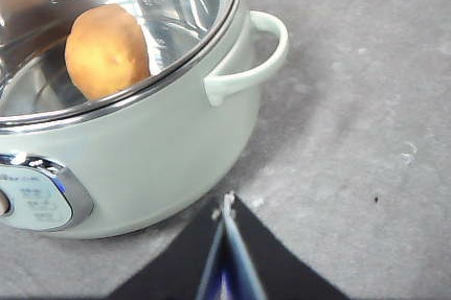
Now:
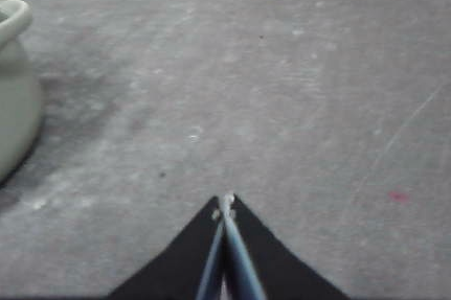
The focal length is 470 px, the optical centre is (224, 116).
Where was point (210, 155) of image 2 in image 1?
[427, 186]
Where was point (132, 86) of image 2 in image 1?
[335, 67]
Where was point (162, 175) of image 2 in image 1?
[376, 199]
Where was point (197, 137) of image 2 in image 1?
[411, 157]
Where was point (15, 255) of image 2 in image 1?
hidden
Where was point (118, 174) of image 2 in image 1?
[331, 185]
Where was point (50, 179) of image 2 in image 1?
[264, 173]
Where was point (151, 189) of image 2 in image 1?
[365, 214]
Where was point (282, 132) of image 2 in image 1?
out of view
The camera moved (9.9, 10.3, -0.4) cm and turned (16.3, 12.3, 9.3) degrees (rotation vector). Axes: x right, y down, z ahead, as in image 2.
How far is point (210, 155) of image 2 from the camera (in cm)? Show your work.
Same point in image 1: (427, 186)
Lens distortion: small
Without the rotation = (427, 186) rotated by (-16.3, -12.3, -9.3) degrees = (345, 295)
Parallax in y = 295 - 155 = 140 px
Pixels from centre = 295 - 116 = 179 px
Depth = (focal length · move down - pixels from centre · move ahead) / parallax = (470 · 10.3 - 179 · (-0.4)) / 140 = (4841 - (-71.6)) / 140 = 4912.6 / 140 = 35.1 cm
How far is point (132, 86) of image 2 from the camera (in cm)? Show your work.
Same point in image 1: (335, 67)
Lens distortion: small
Without the rotation = (335, 67) rotated by (-16.3, -12.3, -9.3) degrees = (234, 192)
Parallax in y = 192 - 86 = 106 px
Pixels from centre = 192 - 116 = 76 px
Depth = (focal length · move down - pixels from centre · move ahead) / parallax = (470 · 10.3 - 76 · (-0.4)) / 106 = (4841 - (-30.4)) / 106 = 4871.4 / 106 = 46.0 cm
